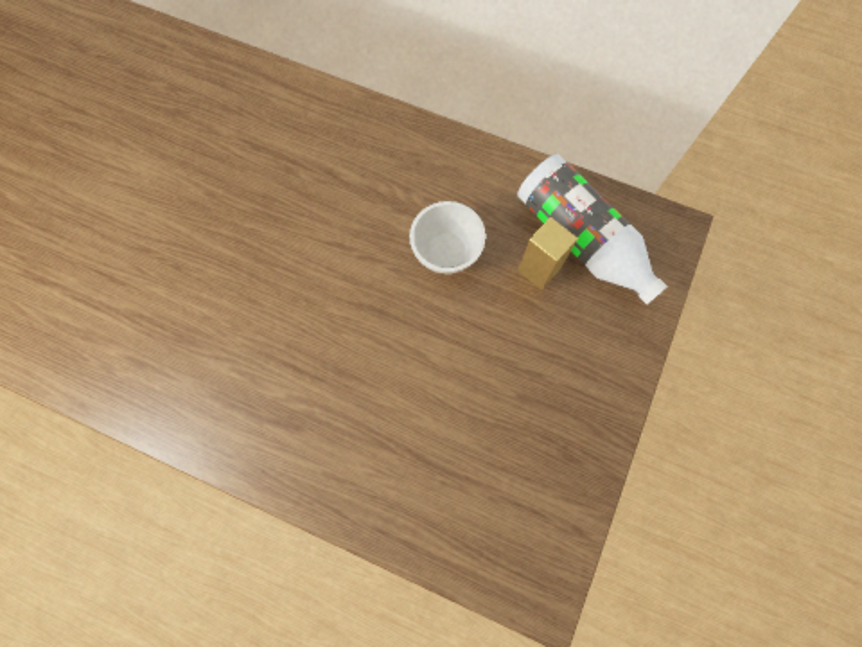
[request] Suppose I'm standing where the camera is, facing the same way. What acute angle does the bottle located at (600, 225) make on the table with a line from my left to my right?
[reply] 50 deg.
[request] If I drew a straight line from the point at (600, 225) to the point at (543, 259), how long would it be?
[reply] 81 mm.
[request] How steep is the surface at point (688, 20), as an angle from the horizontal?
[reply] 90 deg.
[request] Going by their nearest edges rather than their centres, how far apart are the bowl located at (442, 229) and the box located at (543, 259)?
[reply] 46 mm.
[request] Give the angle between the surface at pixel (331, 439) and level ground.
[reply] 0 deg.
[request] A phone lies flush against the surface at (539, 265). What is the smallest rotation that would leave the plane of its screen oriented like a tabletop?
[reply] 90 deg.
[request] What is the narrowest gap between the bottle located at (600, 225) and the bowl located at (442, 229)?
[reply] 62 mm.
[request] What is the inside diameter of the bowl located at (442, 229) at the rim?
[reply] 79 mm.
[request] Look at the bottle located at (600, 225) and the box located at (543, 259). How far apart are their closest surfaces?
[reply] 15 mm.
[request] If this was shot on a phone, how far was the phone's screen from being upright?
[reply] 75 deg.
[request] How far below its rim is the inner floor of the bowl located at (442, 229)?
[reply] 43 mm.
